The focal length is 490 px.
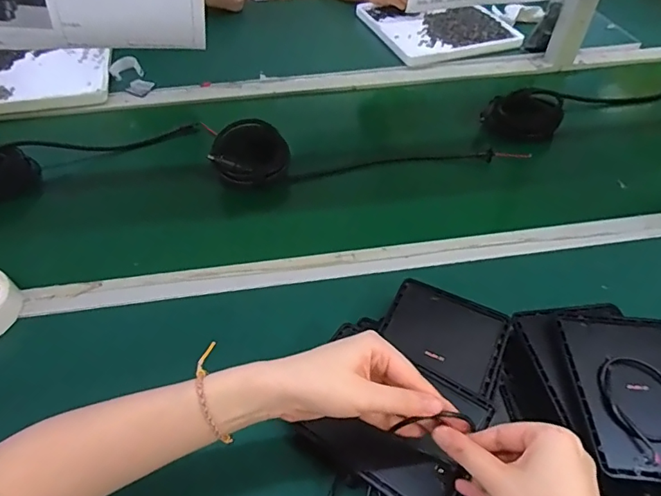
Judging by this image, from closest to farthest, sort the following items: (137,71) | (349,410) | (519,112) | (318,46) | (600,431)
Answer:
(349,410)
(600,431)
(519,112)
(137,71)
(318,46)

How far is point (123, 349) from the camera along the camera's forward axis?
0.55m

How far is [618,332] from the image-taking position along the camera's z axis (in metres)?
0.51

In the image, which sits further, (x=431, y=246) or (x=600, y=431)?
(x=431, y=246)

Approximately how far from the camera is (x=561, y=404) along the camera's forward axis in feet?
1.53

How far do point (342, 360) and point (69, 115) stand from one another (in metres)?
0.78

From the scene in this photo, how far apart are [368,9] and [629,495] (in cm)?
107.0

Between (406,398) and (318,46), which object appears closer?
(406,398)

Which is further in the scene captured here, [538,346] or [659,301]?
[659,301]

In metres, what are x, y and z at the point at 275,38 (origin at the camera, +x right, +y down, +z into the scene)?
(-0.144, -0.545, 1.285)

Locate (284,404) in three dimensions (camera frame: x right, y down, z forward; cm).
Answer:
(-3.2, 10.9, 34.2)

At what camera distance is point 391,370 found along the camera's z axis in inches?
14.39

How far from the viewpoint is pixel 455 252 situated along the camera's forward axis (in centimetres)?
64.7

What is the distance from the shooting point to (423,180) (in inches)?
31.02

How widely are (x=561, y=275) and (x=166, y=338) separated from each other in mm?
482

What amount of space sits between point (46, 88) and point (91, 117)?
0.13 meters

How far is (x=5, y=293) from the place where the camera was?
54.0 cm

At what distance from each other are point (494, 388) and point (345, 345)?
0.643ft

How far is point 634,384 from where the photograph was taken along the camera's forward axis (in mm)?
474

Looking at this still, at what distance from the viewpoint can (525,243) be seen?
2.176 ft

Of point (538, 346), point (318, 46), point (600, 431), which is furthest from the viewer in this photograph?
point (318, 46)

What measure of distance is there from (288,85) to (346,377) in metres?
0.75

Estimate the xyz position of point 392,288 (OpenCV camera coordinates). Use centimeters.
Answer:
(7.0, 4.6, 56.3)
